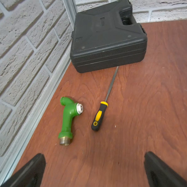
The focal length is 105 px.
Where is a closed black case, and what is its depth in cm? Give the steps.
Location: (108, 37)
Edges: (71, 42), (143, 28)
Size in the image = sqrt((143 - 71)^2 + (42 - 28)^2) = 73 px
Physical size: about 18.2 cm
Distance from the camera = focal length * physical size / size in the image = 105 * 18.2 / 73 = 26.2 cm
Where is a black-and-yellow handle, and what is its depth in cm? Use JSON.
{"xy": [100, 116], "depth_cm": 21.8}
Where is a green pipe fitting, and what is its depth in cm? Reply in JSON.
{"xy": [68, 116], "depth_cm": 22.7}
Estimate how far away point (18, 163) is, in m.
0.225
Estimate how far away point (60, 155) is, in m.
0.211
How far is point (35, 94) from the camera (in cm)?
33.6
